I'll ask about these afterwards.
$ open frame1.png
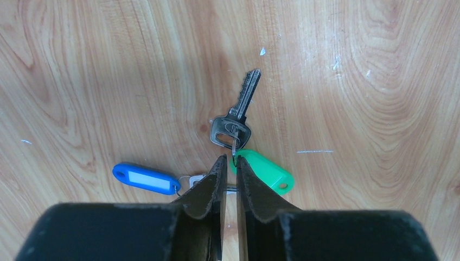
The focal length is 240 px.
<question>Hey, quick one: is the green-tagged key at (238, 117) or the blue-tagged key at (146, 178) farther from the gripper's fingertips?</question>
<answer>The blue-tagged key</answer>
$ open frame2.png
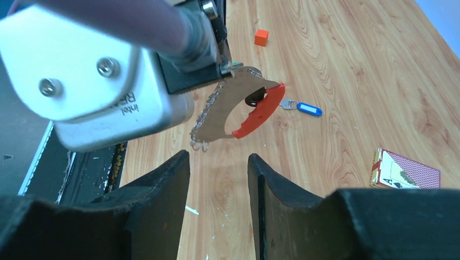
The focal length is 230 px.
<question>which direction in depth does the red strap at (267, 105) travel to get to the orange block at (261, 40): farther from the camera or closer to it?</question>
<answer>Farther</answer>
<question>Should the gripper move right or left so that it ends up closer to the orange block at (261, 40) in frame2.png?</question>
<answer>Right</answer>
